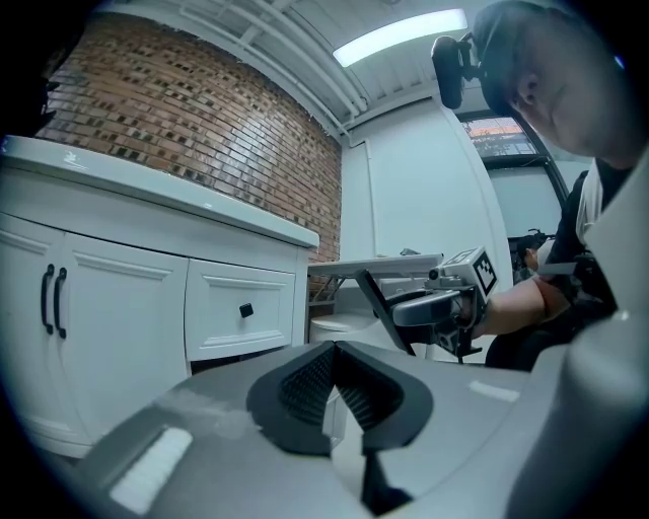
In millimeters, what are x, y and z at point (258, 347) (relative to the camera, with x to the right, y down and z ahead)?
(-182, 232, 357)

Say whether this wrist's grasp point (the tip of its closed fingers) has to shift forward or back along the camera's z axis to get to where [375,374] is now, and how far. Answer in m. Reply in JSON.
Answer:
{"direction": "back", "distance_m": 0.046}

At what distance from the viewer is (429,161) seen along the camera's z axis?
41.59 inches

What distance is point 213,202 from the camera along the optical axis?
27.1 cm

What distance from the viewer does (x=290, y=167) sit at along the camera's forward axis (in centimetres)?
106.3

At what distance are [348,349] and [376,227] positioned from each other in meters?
1.282

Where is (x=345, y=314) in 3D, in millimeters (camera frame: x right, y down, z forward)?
(129, 374, 1012)

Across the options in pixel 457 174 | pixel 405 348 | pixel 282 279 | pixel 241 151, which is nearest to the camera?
pixel 405 348

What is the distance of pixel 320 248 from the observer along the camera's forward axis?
1.270m

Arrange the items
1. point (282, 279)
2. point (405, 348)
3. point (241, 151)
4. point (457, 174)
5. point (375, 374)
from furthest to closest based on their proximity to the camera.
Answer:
point (457, 174) > point (241, 151) > point (282, 279) > point (405, 348) > point (375, 374)

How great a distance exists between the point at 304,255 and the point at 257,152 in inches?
34.31

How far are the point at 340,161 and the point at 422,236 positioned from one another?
1278 mm

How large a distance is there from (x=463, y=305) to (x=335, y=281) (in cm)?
105.4

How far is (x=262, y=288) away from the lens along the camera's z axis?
388 mm

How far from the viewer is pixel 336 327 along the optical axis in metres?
0.721

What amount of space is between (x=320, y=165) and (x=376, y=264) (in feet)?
3.930

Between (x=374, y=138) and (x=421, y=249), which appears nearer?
(x=421, y=249)

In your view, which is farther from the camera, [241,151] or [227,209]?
[241,151]

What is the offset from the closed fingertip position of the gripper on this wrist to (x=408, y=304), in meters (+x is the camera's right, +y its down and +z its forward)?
(0.089, -0.001, 0.055)

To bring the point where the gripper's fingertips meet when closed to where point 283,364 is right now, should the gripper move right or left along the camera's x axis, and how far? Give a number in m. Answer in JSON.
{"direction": "left", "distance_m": 0.030}

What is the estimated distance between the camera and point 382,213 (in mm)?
1250

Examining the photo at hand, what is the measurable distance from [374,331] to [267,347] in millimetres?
477

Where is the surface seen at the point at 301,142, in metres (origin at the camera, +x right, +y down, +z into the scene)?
(-0.223, -1.062, 1.168)

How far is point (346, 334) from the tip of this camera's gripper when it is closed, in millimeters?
665

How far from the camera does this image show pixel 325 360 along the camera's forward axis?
90mm

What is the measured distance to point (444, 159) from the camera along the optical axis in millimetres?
977
